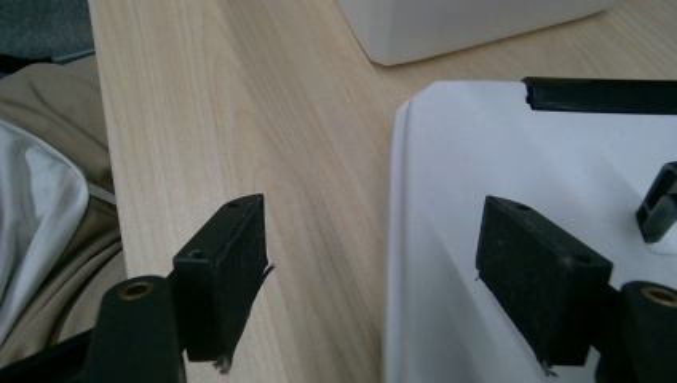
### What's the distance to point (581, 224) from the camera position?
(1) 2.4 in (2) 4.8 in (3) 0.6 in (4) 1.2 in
(2)

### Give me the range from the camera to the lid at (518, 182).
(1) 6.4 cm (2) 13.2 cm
(2)

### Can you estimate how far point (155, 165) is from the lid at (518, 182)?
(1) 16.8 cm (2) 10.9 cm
(1)

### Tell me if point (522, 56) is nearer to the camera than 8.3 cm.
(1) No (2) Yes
(1)

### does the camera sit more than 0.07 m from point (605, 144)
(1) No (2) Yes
(2)

